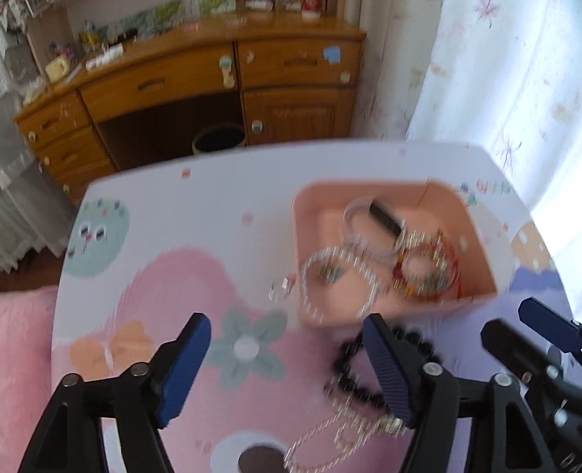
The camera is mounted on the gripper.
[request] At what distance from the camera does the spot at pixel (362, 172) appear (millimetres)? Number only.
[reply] 315
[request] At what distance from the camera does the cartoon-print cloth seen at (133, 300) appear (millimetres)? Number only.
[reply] 223
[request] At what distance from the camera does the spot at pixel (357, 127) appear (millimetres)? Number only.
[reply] 791
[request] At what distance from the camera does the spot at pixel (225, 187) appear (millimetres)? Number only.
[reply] 300
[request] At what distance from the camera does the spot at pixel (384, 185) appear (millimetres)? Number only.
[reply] 247
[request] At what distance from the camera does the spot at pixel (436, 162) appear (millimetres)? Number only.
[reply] 334
